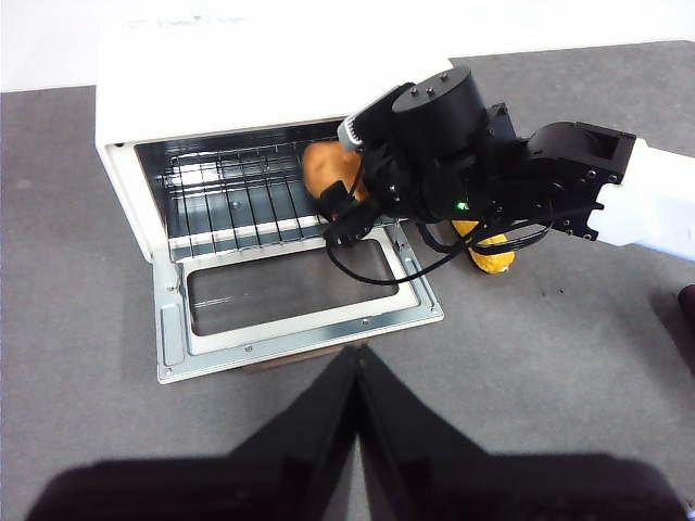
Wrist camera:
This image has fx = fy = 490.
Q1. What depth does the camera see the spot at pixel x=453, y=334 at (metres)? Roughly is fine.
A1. 0.56

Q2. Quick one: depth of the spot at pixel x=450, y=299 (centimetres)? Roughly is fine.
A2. 59

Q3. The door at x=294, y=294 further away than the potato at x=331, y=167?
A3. Yes

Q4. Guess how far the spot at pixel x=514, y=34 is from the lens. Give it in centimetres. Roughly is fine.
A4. 91

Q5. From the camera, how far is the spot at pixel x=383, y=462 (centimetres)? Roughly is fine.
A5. 8

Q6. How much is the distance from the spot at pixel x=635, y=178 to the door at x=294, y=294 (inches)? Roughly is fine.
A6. 15

